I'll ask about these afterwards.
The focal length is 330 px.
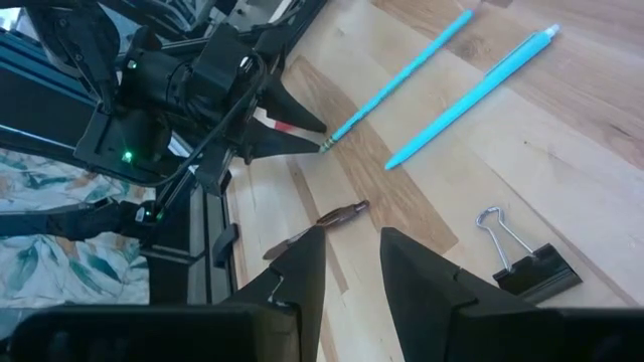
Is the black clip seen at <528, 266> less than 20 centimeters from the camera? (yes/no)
Yes.
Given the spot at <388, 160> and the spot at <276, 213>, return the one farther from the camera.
The spot at <276, 213>.
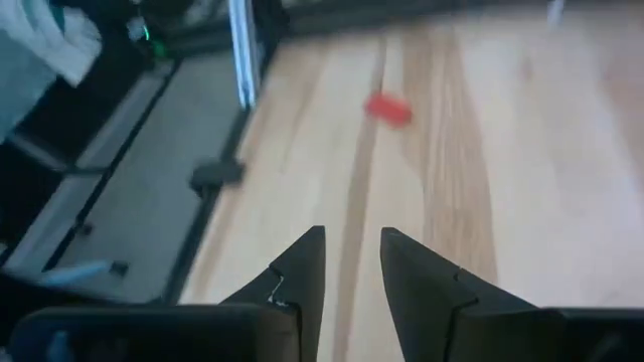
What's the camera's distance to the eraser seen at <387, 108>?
Approximately 31 centimeters.
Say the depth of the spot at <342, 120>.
Approximately 32 centimeters.
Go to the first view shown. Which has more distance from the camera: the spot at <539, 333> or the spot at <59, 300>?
The spot at <59, 300>.
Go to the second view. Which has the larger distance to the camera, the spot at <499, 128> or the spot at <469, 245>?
The spot at <499, 128>.
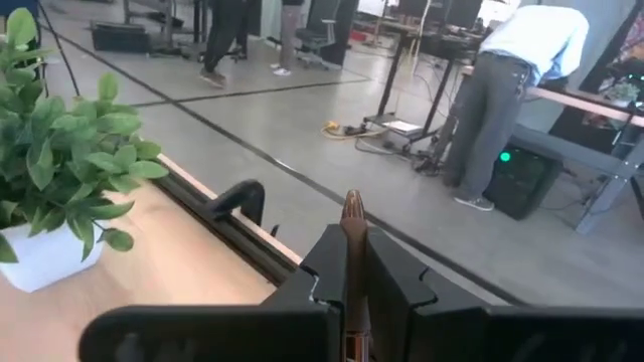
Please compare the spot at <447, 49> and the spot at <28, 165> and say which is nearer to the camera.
The spot at <28, 165>.
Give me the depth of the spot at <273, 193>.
Approximately 196 centimeters.
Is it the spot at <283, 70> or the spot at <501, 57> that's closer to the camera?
The spot at <501, 57>.
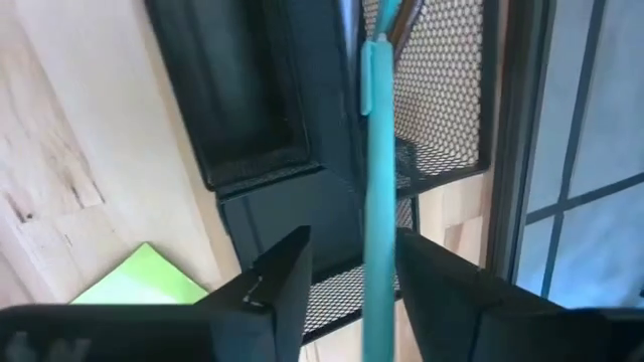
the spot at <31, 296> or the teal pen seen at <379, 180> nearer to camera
The teal pen seen at <379, 180>.
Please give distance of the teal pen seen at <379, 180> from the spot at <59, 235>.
Approximately 18 centimeters.
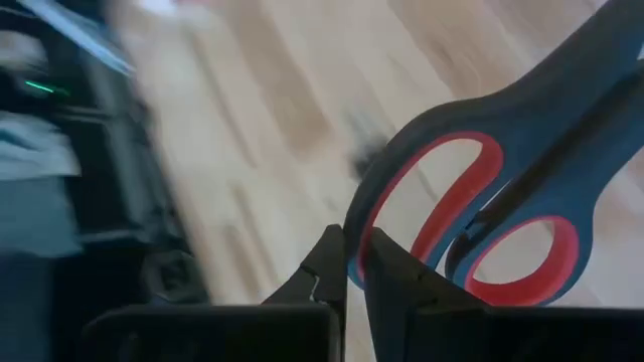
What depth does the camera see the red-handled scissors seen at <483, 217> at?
Approximately 9 centimeters.
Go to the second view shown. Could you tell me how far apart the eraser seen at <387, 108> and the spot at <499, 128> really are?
Approximately 10 centimeters.
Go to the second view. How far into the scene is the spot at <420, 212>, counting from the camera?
Approximately 25 centimeters.
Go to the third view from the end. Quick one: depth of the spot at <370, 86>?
Approximately 460 centimeters.
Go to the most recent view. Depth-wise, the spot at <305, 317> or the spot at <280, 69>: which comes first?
The spot at <305, 317>.
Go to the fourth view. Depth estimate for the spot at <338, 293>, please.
Approximately 22 centimeters.
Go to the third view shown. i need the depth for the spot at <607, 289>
Approximately 179 centimeters.
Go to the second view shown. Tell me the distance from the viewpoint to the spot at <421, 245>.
Approximately 9 centimeters.
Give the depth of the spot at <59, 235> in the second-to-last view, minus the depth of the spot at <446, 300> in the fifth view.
11 centimeters.
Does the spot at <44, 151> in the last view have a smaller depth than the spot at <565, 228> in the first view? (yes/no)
No.
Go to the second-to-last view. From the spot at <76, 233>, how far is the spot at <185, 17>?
Approximately 13 centimeters.
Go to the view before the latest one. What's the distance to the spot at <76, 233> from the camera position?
Approximately 18 centimeters.
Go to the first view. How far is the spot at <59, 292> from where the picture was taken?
Approximately 173 centimeters.
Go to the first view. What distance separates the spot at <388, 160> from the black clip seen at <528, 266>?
Approximately 13 centimeters.
